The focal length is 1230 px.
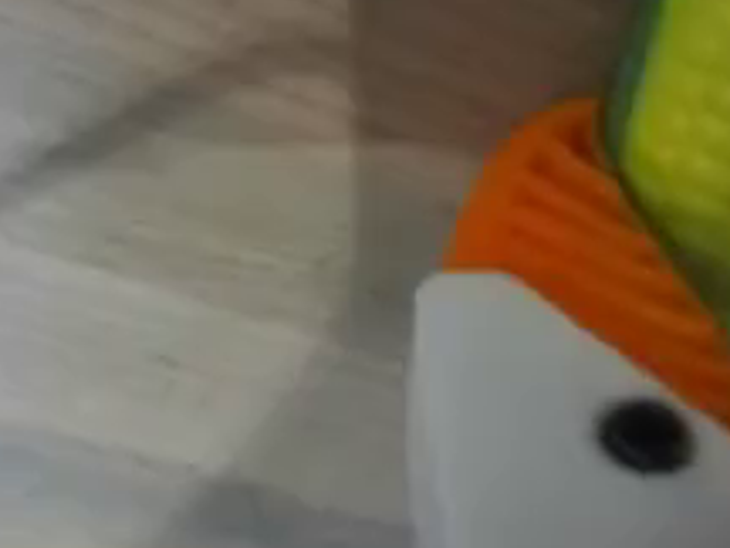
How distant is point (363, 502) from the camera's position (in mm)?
245

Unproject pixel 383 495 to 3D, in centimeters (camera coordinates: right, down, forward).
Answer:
(0.4, 4.3, 24.4)

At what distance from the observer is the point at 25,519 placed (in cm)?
24.6

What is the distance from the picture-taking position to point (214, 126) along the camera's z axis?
19.3cm

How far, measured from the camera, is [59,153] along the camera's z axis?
0.642 feet

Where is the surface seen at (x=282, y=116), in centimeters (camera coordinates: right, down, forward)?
(-1.3, -2.5, 19.2)

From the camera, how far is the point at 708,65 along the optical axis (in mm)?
170

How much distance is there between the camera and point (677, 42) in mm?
172

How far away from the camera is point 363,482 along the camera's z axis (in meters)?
0.242

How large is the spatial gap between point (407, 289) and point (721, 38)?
7.1 cm

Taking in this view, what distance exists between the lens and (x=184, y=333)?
0.219 metres

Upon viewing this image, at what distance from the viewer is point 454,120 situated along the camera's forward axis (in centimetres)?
19.3

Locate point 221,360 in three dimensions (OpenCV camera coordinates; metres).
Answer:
(-0.026, 0.015, 0.223)
